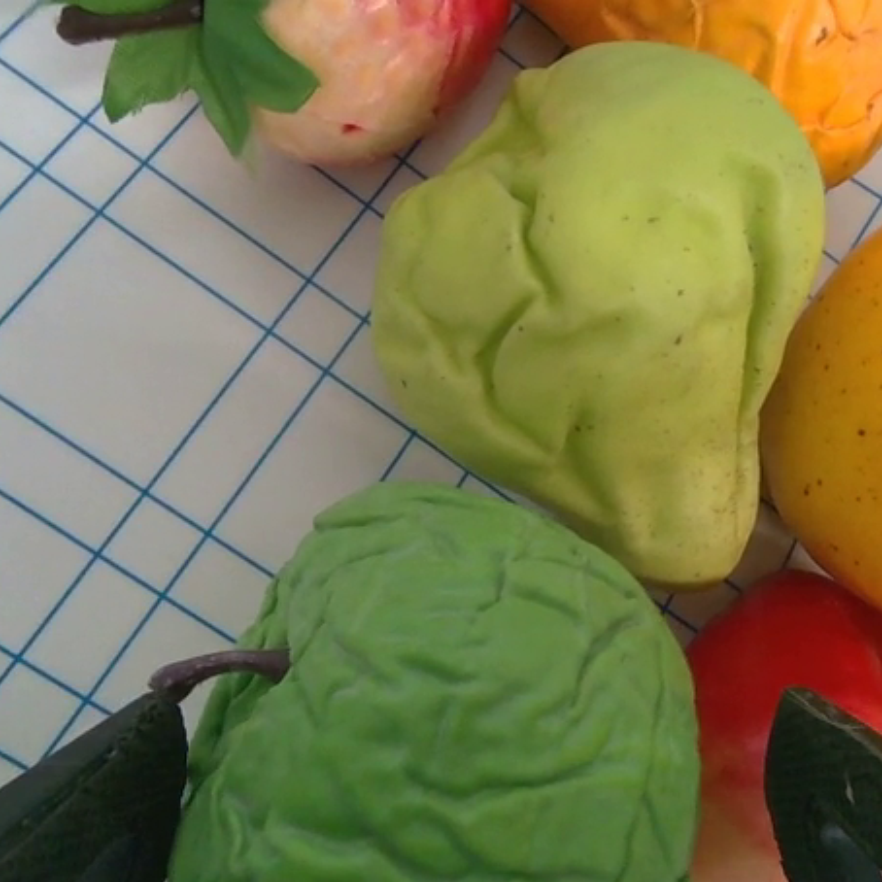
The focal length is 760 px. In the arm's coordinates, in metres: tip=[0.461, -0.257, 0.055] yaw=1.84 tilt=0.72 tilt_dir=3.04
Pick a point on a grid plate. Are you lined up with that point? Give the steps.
Grid plate: at (22, 350)
Going straight down, the gripper lands at: (476, 731)
Error right in the picture ≈ -0.066 m
Error up in the picture ≈ 0.058 m
Picture right, in the arm's axes = (cos(yaw), sin(yaw)) = (cos(1.84), sin(1.84)) = (-0.266, 0.964)
Picture up, in the arm's axes = (-sin(yaw), cos(yaw)) = (-0.964, -0.266)
Move = error right · picture right + error up · picture up = -0.066 · (-0.266, 0.964) + 0.058 · (-0.964, -0.266) = (-0.038, -0.079) m
Goal = tip + move = (0.461, -0.257) + (-0.038, -0.079) = (0.423, -0.336) m
Distance to move = √((-0.038)² + (-0.079)²) = 0.088 m
Lined up (within 0.02 m)? 0.088 ≥ 0.02, so no
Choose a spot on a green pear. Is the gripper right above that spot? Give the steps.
Green pear: at (624, 311)
Going straight down, the gripper lands at: (476, 731)
Error right in the picture ≈ 0.014 m
Error up in the picture ≈ 0.050 m
Picture right, in the arm's axes = (cos(yaw), sin(yaw)) = (cos(1.84), sin(1.84)) = (-0.266, 0.964)
Picture up, in the arm's axes = (-sin(yaw), cos(yaw)) = (-0.964, -0.266)
Move = error right · picture right + error up · picture up = 0.014 · (-0.266, 0.964) + 0.050 · (-0.964, -0.266) = (-0.052, 0.000) m
Goal = tip + move = (0.461, -0.257) + (-0.052, 0.000) = (0.409, -0.257) m
Distance to move = √((-0.052)² + 0.000²) = 0.052 m
Lined up (within 0.02 m)? 0.052 ≥ 0.02, so no
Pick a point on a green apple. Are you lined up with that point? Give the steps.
Green apple: at (410, 855)
Going straight down, the gripper lands at: (476, 731)
Error right in the picture ≈ -0.015 m
Error up in the picture ≈ -0.005 m
Picture right, in the arm's axes = (cos(yaw), sin(yaw)) = (cos(1.84), sin(1.84)) = (-0.266, 0.964)
Picture up, in the arm's axes = (-sin(yaw), cos(yaw)) = (-0.964, -0.266)
Move = error right · picture right + error up · picture up = -0.015 · (-0.266, 0.964) + (-0.005) · (-0.964, -0.266) = (0.009, -0.013) m
Goal = tip + move = (0.461, -0.257) + (0.009, -0.013) = (0.470, -0.270) m
Distance to move = √(0.009² + (-0.013)²) = 0.016 m
Lined up (within 0.02 m)? 0.016 < 0.02, so yes
